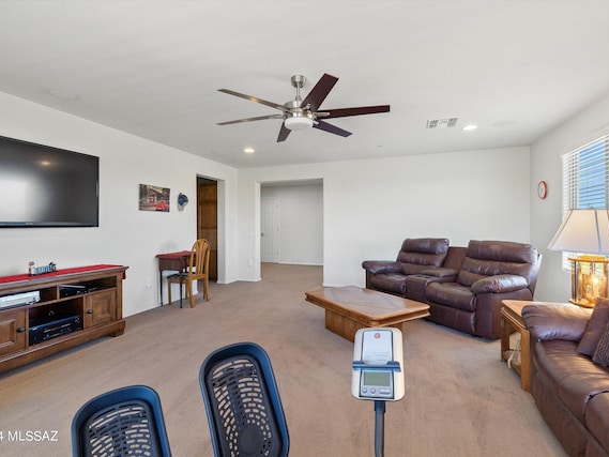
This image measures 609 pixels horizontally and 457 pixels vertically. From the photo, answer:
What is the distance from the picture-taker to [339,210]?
585 centimetres

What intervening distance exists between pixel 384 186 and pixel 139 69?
4.25 metres

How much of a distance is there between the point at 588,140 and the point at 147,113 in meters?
4.65

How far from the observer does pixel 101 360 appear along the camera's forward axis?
268 centimetres

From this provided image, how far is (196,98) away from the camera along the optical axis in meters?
2.92

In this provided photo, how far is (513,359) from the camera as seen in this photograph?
2544 millimetres

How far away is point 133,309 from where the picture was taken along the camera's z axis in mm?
4065

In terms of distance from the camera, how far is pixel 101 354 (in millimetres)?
2794

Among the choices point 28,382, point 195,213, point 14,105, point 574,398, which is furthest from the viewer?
point 195,213

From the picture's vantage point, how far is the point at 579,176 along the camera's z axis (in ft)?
11.1

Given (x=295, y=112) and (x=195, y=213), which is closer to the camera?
(x=295, y=112)

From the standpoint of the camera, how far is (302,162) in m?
5.91

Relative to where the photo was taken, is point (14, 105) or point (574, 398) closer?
point (574, 398)

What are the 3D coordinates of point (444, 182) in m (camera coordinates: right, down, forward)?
(2.43, -0.80, 5.20)

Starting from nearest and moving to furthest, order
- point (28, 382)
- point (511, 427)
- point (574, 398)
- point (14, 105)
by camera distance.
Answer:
point (574, 398) → point (511, 427) → point (28, 382) → point (14, 105)

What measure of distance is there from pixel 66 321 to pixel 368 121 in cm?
371

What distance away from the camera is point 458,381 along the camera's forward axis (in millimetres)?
2299

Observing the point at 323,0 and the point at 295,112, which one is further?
the point at 295,112

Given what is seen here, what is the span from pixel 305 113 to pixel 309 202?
623cm

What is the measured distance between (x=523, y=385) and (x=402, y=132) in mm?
3021

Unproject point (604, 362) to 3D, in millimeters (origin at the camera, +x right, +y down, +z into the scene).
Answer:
(1600, 714, 1594)

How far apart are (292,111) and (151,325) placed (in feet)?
9.72

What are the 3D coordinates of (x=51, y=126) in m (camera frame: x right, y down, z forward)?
(-2.64, -1.06, 3.18)
